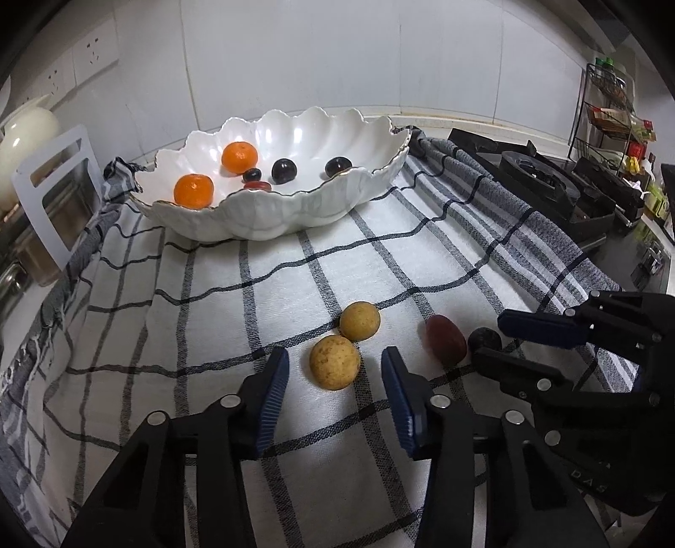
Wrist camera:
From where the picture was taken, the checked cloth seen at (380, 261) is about 19 cm away.
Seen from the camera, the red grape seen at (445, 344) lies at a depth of 13 cm.
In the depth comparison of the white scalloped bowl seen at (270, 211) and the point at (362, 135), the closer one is the white scalloped bowl seen at (270, 211).
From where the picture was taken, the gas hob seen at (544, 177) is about 22 cm away.
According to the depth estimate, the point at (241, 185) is 27 cm from the camera.
